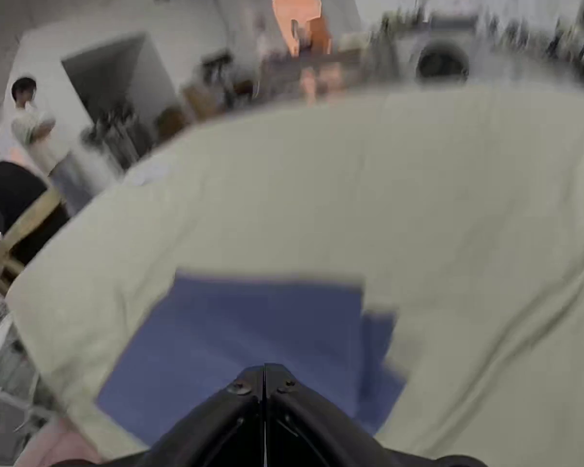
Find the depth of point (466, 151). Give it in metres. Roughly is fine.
I'd estimate 0.34 metres.
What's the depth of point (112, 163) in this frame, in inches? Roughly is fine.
143 inches from the camera.
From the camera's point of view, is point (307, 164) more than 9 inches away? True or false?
True
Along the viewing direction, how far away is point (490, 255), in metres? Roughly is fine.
0.21 metres.
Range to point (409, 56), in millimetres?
Its depth is about 1451 millimetres.
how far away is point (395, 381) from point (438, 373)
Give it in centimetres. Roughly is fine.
Roughly 3 centimetres.
